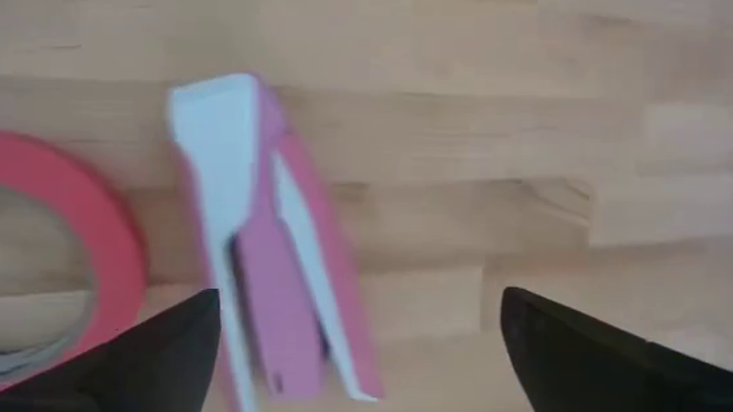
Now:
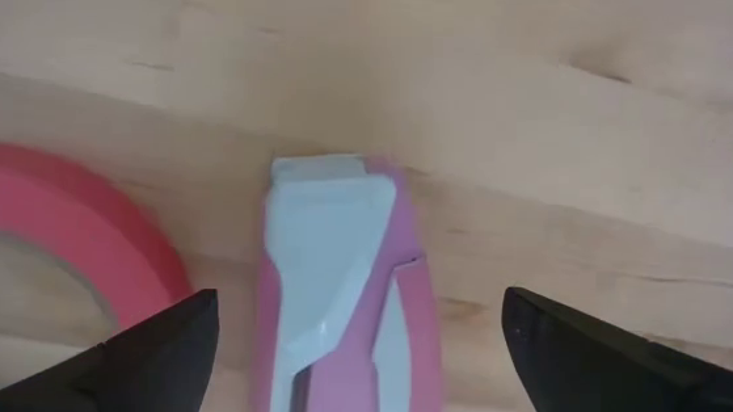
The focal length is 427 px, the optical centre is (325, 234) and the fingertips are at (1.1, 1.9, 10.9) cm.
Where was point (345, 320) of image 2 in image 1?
[248, 187]
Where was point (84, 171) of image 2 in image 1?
[33, 137]
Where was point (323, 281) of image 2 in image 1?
[224, 159]
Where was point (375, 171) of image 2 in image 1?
[239, 75]
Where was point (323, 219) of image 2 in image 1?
[210, 112]
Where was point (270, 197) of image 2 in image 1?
[171, 110]
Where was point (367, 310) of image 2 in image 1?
[263, 178]
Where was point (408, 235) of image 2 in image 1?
[275, 116]
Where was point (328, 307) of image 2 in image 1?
[233, 177]
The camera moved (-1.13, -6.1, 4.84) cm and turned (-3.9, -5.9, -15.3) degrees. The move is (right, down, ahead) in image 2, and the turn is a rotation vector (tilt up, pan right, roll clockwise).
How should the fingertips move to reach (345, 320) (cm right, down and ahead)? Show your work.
In image 1: (248, 187)
Lens distortion: small
Without the rotation = (248, 187) rotated by (3.9, 5.9, 15.3) degrees = (311, 145)
Shift in y = 145 - 320 = -175 px
Pixels from centre = 145 - 234 = -89 px
Depth = (focal length * move down - pixels from centre * move ahead) / shift = (427 * (-6.1) - (-89) * 4.84) / (-175) = (-2604.7 - (-430.76)) / (-175) = -2173.94 / (-175) = 12.4 cm
Right of the camera = (x - centre x) * depth / focal length = (345 - 325) * 12.4 / 427 = 0.6 cm
Down from the camera = (y - centre y) * depth / focal length = (320 - 234) * 12.4 / 427 = 2.5 cm
From the fingertips = (right, down, depth) - fingertips = (0.6, 2.5, 12.4) - (1.1, 1.9, 10.9) = (-0.5, 0.6, 1.5) cm
Would closing now pinch that exact spot? maybe
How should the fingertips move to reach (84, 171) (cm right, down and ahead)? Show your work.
In image 1: (33, 137)
Lens distortion: small
Without the rotation = (33, 137) rotated by (3.9, 5.9, 15.3) degrees = (125, 47)
Shift in y = 47 - 171 = -124 px
Pixels from centre = 47 - 234 = -187 px
Depth = (focal length * move down - pixels from centre * move ahead) / shift = (427 * (-6.1) - (-187) * 4.84) / (-124) = (-2604.7 - (-905.08)) / (-124) = -1699.62 / (-124) = 13.7 cm
Right of the camera = (x - centre x) * depth / focal length = (84 - 325) * 13.7 / 427 = -7.7 cm
Down from the camera = (y - centre y) * depth / focal length = (171 - 234) * 13.7 / 427 = -2.0 cm
From the fingertips = (right, down, depth) - fingertips = (-7.7, -2.0, 13.7) - (1.1, 1.9, 10.9) = (-8.8, -3.9, 2.8) cm
Would closing now pinch that exact spot? no
